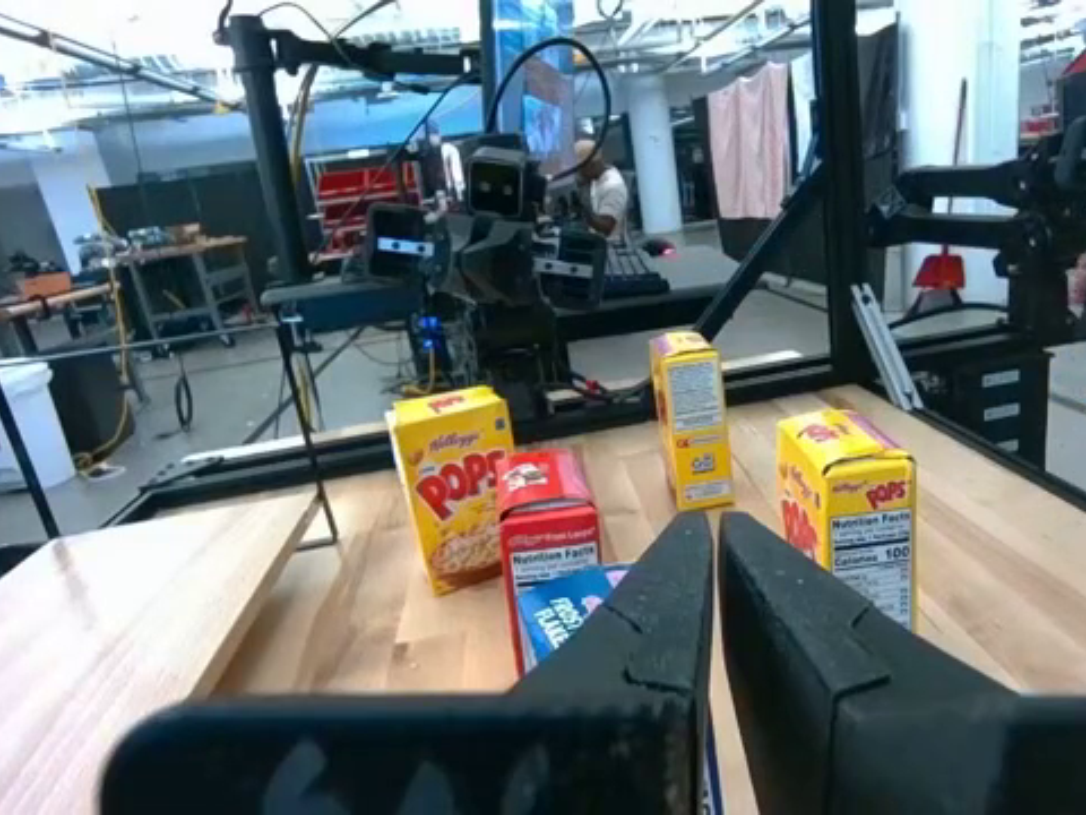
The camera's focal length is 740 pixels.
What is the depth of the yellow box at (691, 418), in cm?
55.2
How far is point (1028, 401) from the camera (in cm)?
90.4
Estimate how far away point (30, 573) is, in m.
0.462
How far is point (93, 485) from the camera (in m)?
3.060
